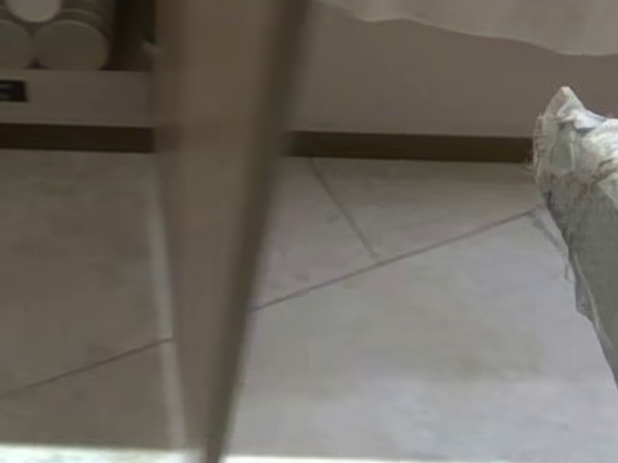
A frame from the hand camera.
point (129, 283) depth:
929 millimetres
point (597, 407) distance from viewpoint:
947 millimetres
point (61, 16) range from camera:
906 millimetres
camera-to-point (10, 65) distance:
939 millimetres
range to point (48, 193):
979 millimetres
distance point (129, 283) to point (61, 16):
285 millimetres
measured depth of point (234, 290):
487 millimetres
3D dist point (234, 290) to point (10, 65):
571 millimetres
